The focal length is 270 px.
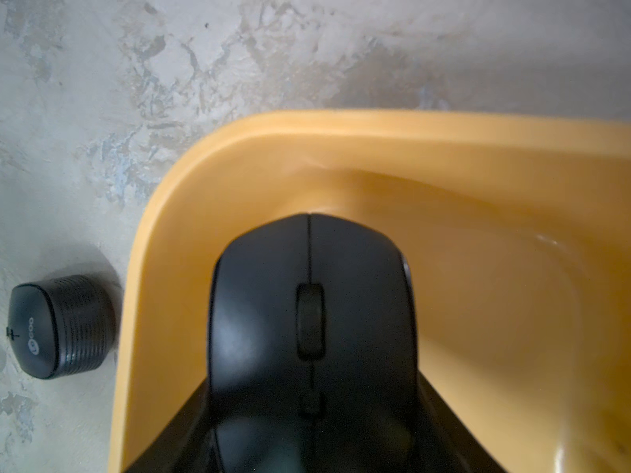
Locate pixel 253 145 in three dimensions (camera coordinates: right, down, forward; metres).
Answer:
(-0.017, -0.023, 0.073)

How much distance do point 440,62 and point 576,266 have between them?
9.2 cm

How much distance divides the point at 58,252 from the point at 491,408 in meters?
0.28

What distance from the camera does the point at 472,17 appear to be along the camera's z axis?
0.11 metres

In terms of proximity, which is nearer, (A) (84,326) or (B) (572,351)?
(B) (572,351)

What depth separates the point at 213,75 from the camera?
15.2cm

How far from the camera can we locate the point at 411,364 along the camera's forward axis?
0.07 metres

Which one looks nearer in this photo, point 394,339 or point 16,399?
point 394,339

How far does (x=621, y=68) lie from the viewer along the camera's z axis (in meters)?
0.10

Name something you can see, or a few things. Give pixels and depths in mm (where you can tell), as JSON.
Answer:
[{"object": "yellow tray", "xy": [350, 123], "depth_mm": 61}, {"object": "black mouse", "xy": [311, 310]}]

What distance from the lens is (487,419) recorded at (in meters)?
0.11

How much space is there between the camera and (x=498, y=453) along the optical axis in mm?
108

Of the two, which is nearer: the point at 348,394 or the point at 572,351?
the point at 348,394

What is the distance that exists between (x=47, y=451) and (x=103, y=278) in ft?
0.47

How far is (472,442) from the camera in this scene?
0.207 feet

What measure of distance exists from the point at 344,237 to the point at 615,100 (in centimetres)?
11.3

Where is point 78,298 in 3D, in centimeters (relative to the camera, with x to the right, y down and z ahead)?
(-14.3, 3.5, 16.0)

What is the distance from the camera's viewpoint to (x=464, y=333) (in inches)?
4.40
